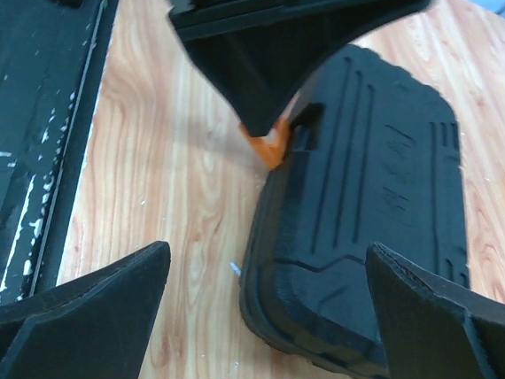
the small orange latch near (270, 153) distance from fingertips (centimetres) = 8.8
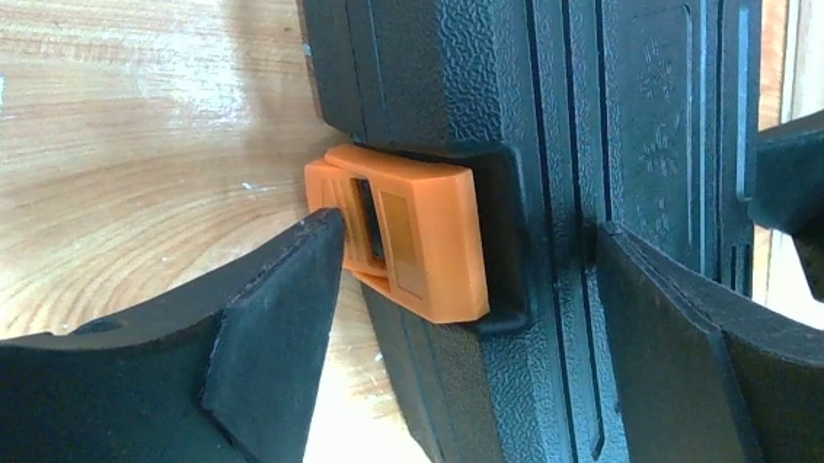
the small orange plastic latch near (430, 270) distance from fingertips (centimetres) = 2.8
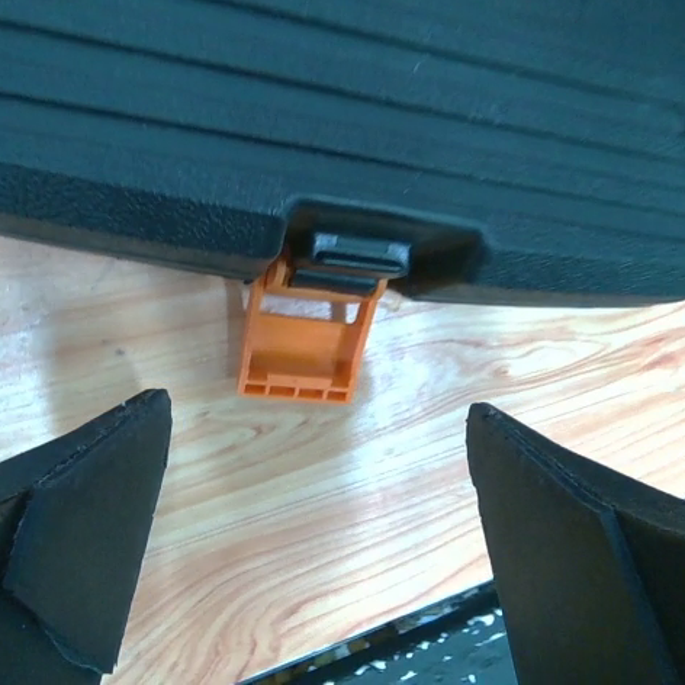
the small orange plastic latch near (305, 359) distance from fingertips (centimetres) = 2.6
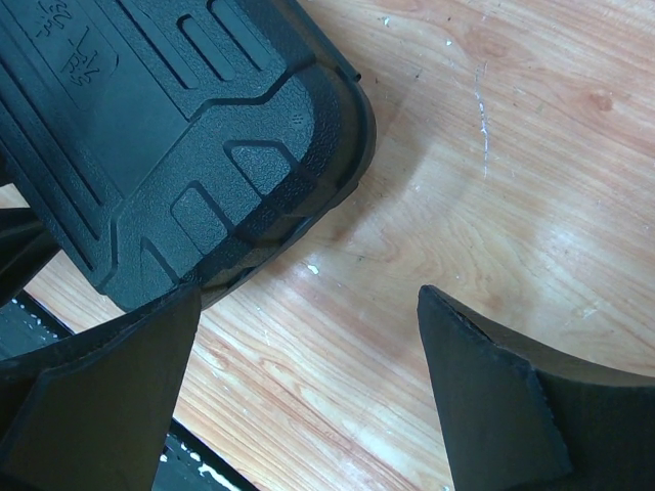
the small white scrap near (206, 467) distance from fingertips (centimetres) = 17.2
